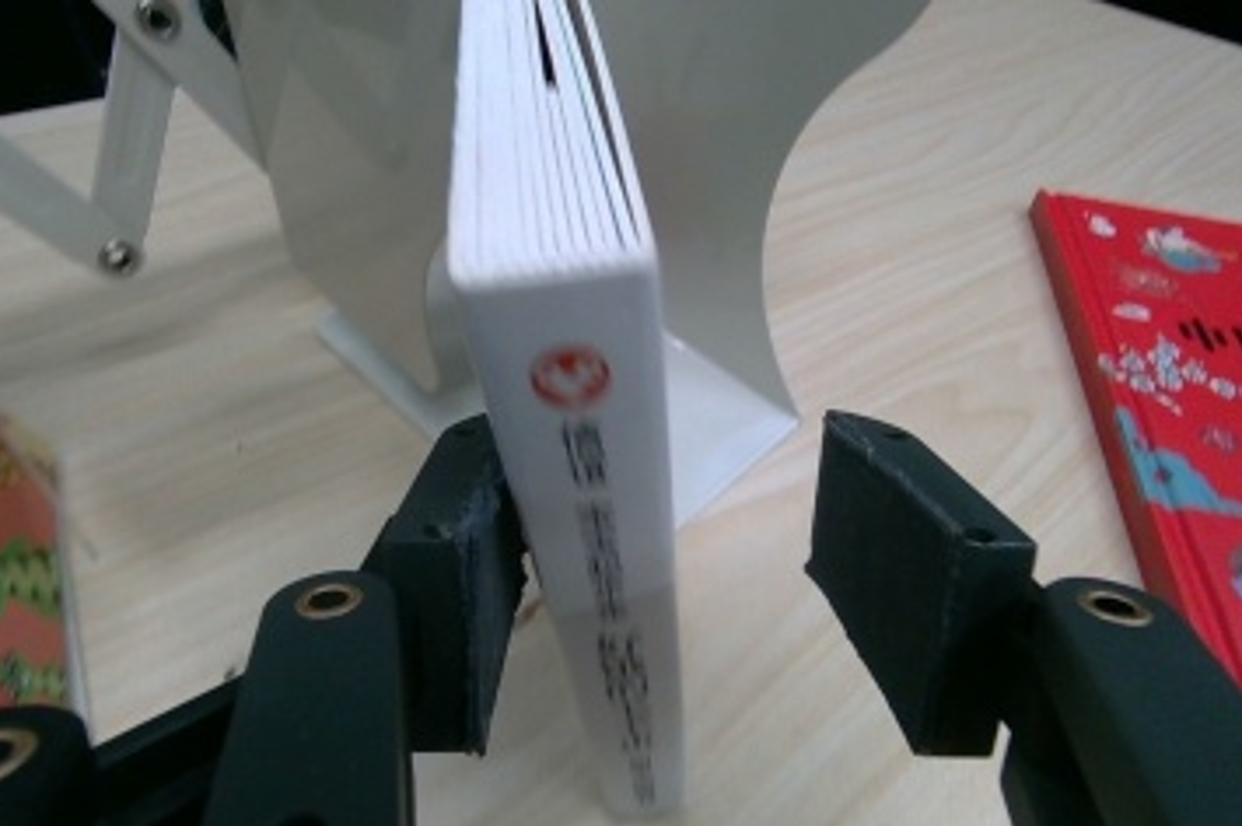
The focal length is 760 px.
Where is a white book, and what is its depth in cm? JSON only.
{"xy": [572, 449], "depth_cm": 6.9}
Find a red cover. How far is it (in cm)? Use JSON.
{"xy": [1201, 299], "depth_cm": 27.3}
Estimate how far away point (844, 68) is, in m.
0.151
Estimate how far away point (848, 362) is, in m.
0.251
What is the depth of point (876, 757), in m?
0.160
